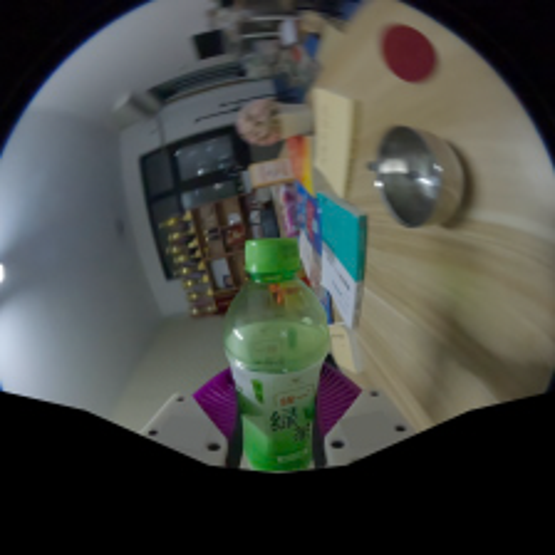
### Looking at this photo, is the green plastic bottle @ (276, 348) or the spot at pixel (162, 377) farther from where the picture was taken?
The spot at pixel (162, 377), I'd say.

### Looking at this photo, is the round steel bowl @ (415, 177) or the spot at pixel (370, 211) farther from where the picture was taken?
The spot at pixel (370, 211), I'd say.

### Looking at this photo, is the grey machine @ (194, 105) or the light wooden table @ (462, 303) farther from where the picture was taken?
The grey machine, I'd say.

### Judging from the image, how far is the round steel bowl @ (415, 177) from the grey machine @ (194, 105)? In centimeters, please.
407.2 centimeters

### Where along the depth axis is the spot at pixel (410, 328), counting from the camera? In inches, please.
9.8 inches from the camera.

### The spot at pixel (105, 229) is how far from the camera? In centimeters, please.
Roughly 230.0 centimeters from the viewpoint.

